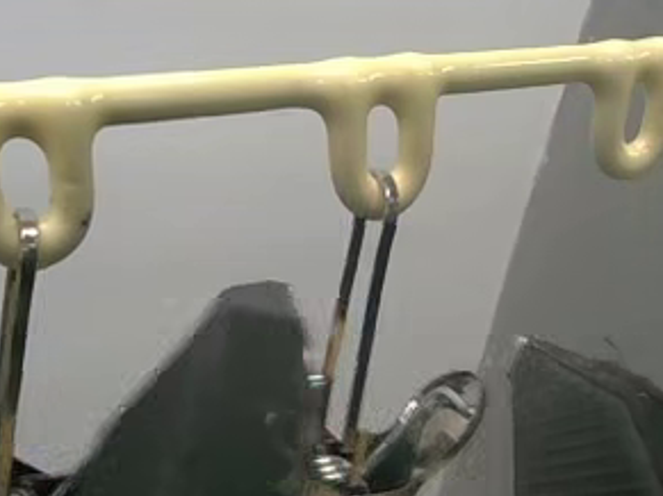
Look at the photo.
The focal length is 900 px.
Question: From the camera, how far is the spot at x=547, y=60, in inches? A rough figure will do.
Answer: 6 in

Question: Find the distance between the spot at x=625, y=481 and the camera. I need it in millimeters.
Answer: 74 mm

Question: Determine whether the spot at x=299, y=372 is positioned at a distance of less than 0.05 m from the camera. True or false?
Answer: False

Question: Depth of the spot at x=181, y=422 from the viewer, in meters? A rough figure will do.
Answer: 0.07 m

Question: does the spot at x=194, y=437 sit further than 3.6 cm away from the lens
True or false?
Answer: True

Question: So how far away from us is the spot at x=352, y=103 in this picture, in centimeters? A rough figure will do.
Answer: 12 cm

